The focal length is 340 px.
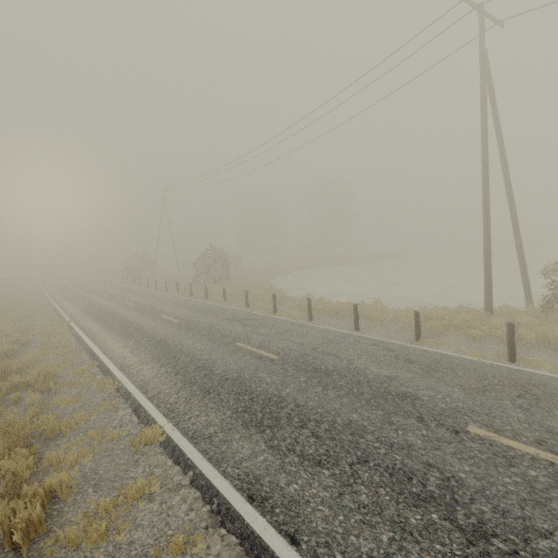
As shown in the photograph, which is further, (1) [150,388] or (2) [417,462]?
(1) [150,388]

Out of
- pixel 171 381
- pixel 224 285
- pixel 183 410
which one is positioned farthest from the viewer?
pixel 224 285

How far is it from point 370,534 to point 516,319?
36.8 ft

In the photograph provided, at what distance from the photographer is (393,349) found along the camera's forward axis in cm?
1024

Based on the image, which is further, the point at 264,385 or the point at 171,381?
the point at 171,381

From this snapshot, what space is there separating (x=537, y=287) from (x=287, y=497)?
23395 mm

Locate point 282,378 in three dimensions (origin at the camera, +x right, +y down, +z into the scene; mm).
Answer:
(72, 2406, 8541)

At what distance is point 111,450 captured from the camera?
6.53m

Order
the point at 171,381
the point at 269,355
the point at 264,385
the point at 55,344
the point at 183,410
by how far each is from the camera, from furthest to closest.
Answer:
the point at 55,344 → the point at 269,355 → the point at 171,381 → the point at 264,385 → the point at 183,410

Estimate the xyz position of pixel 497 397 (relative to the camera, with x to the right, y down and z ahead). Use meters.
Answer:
(4.23, 2.29, 6.91)

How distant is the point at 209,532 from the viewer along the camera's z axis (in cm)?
456

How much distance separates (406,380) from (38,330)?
1802 centimetres

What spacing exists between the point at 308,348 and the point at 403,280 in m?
21.1

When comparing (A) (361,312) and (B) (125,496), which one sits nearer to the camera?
(B) (125,496)

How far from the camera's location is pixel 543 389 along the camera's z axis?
23.7ft

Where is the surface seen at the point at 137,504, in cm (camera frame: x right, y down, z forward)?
(-203, 322, 513)

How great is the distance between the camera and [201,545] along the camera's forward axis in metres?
4.39

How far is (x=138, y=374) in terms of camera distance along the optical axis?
9798 millimetres

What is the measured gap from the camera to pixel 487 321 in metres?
12.5

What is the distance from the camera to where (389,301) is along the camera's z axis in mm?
19968

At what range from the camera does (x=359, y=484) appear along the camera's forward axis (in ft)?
16.1

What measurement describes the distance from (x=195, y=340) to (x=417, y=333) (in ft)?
24.9
